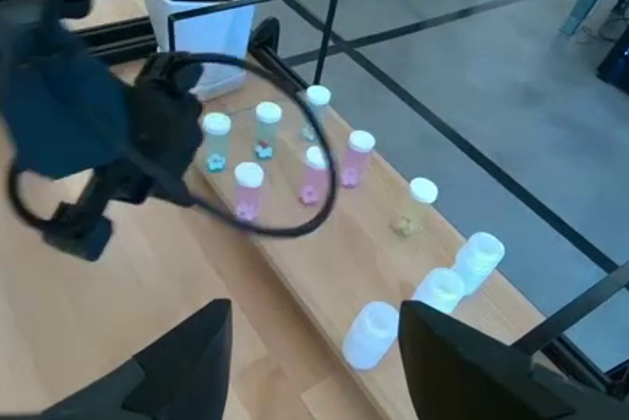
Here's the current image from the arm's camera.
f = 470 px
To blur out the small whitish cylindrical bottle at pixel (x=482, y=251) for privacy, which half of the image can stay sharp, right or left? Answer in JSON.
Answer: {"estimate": "left"}
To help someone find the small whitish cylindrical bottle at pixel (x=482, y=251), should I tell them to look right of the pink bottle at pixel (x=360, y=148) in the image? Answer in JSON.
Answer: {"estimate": "yes"}
